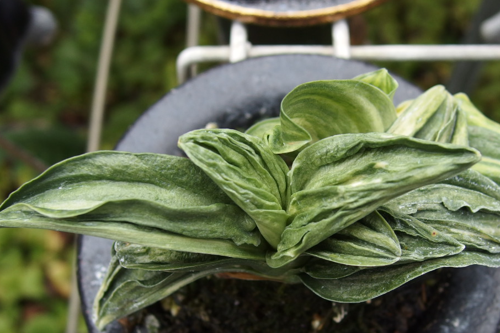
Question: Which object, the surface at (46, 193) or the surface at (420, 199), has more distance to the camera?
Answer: the surface at (420, 199)

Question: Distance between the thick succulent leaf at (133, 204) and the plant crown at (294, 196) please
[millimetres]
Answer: 36 millimeters

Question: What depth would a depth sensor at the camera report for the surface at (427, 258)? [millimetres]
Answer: 176 millimeters

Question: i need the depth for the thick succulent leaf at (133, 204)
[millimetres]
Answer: 160 millimeters

